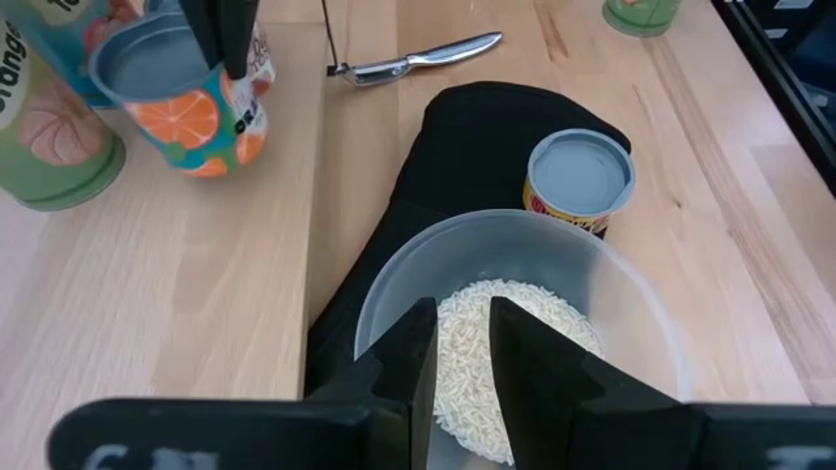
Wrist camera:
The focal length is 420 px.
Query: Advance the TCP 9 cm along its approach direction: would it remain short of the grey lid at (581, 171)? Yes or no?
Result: yes
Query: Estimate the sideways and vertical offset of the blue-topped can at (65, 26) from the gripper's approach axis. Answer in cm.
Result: 21.7 to the left, 8.9 up
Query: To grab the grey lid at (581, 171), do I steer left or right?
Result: right
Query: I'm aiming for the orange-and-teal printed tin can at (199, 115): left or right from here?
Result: left
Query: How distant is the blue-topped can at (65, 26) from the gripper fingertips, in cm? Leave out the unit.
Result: 29.2
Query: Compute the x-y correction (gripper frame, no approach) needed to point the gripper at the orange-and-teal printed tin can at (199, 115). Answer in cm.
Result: 11.8 to the left, 4.3 up
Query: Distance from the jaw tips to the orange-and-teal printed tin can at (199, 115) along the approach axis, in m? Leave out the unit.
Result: 0.113
